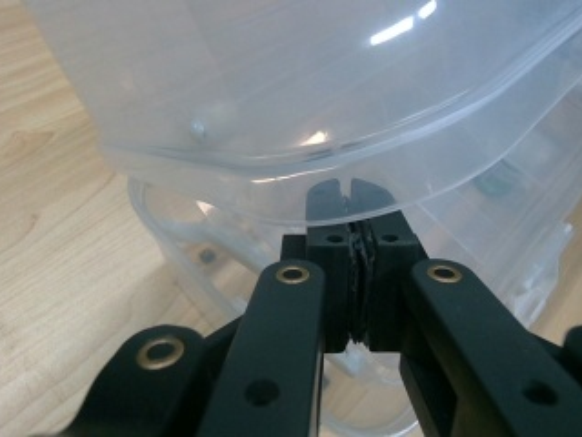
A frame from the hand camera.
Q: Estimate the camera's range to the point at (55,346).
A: Roughly 25.7 centimeters.
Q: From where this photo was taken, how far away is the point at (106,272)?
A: Roughly 28.4 centimeters.
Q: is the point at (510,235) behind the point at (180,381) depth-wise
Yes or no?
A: Yes.
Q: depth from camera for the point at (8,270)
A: Roughly 27.6 centimeters.
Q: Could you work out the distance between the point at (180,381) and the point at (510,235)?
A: Roughly 36.0 centimeters.
